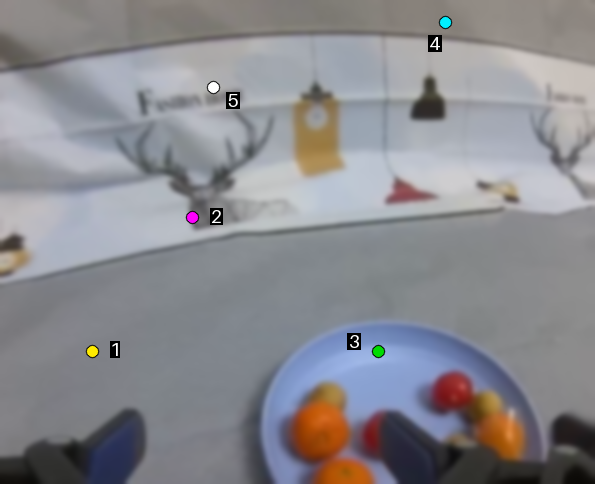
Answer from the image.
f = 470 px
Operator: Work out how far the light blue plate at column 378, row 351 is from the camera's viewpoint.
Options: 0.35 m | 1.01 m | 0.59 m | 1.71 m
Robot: 0.35 m
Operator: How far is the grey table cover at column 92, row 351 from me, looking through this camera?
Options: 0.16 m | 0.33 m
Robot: 0.33 m
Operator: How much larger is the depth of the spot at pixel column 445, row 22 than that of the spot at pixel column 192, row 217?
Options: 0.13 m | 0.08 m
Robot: 0.08 m
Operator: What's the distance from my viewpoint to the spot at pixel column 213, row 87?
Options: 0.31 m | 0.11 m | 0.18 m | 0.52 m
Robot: 0.52 m
